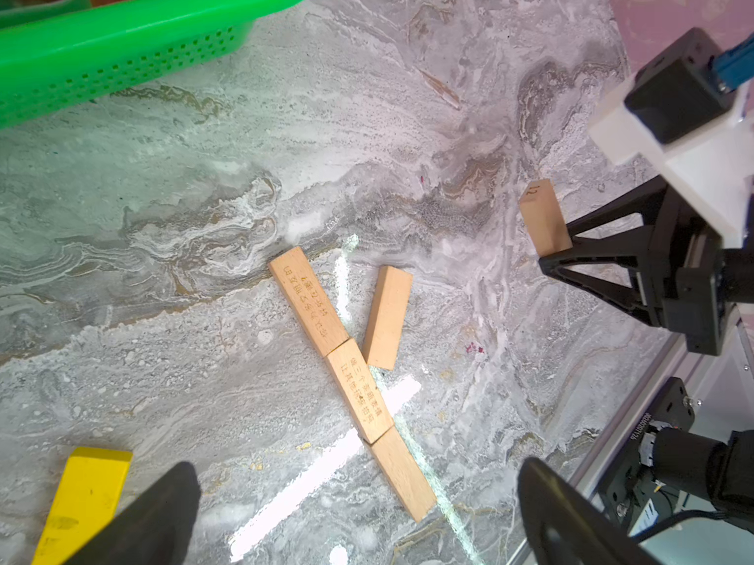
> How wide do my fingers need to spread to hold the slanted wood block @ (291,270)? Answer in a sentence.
The width across the slanted wood block @ (291,270) works out to 1.0 in.
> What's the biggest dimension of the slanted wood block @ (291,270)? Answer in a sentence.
The longest measurement of the slanted wood block @ (291,270) is around 2.9 in.
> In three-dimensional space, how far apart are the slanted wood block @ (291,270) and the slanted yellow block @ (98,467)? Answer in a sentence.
As the crow flies, the slanted wood block @ (291,270) to the slanted yellow block @ (98,467) is 6.0 in.
